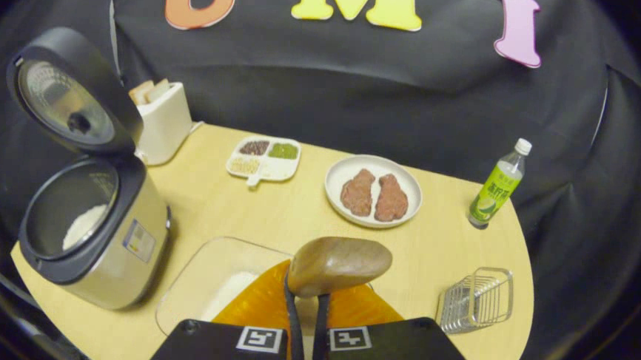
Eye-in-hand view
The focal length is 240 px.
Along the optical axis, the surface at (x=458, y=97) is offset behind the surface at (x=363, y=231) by 14 cm.
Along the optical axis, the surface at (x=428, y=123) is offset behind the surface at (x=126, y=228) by 44 cm.
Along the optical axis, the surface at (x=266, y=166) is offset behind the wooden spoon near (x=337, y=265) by 45 cm.
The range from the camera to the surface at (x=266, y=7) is 48 cm.
